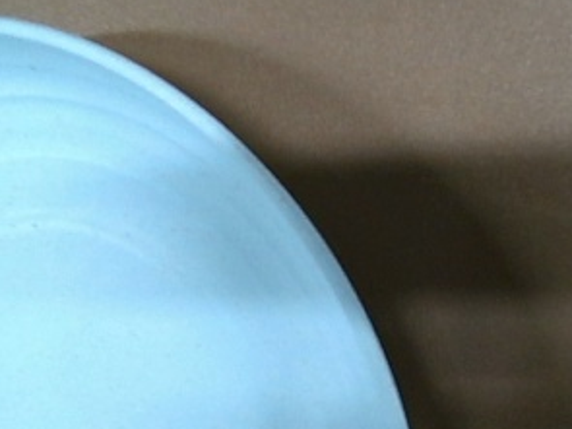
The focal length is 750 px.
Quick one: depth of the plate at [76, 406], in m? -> About 0.183m.
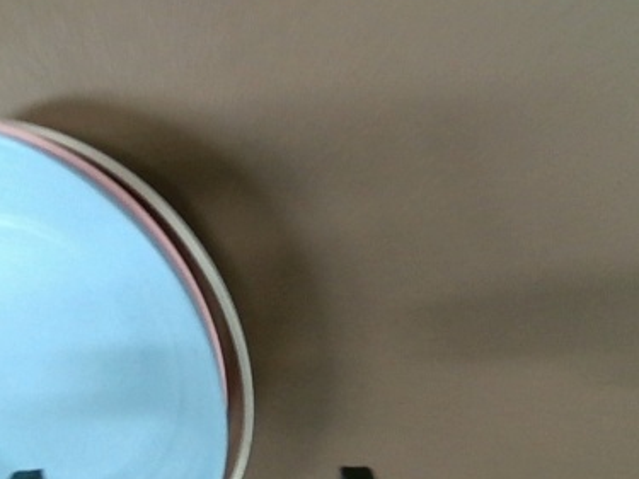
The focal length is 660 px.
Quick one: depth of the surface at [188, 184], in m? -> About 0.236m.
